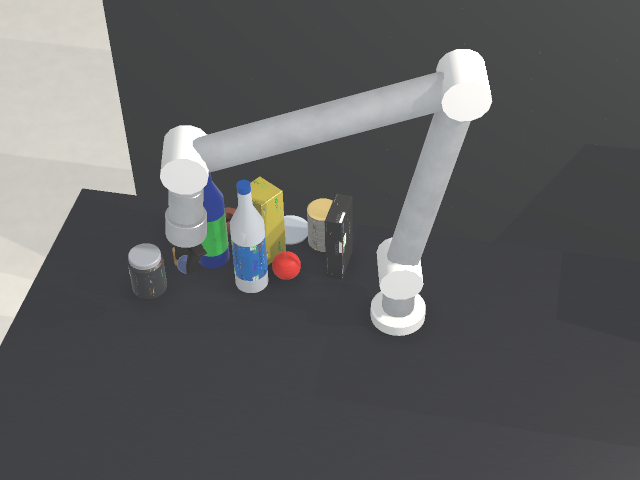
Query: How far does the camera sit from the box @ <338, 236>, in meters?
Result: Roughly 2.63 m.
Query: Estimate how far pixel <247, 272> lies from pixel <517, 124> in the physical scene. [meters]
Result: Roughly 0.81 m.
Query: The jar @ <147, 271> is how far from the camera, in meters?
Result: Roughly 2.63 m.
Query: How far into the scene is the bottle @ <248, 243>, counting from the camera, in meters?
Result: Roughly 2.59 m.
Query: From this vantage point, how far off is pixel <409, 211>, in meters?
Result: Roughly 2.39 m.
